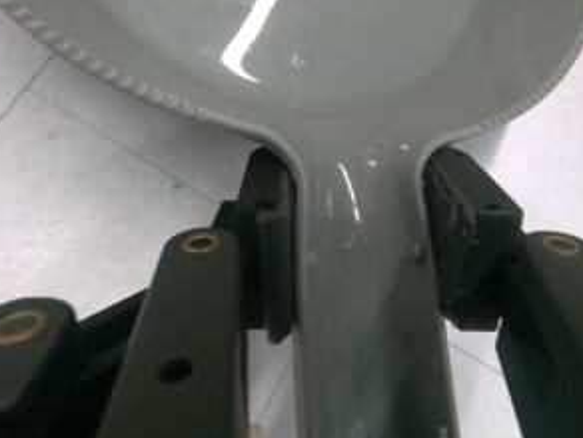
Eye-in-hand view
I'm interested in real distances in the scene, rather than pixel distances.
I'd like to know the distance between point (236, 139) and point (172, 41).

~1 in

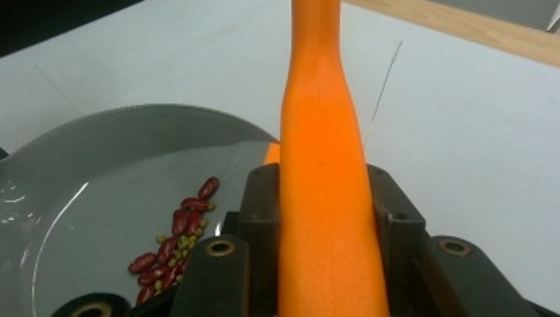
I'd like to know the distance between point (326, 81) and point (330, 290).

~3 in

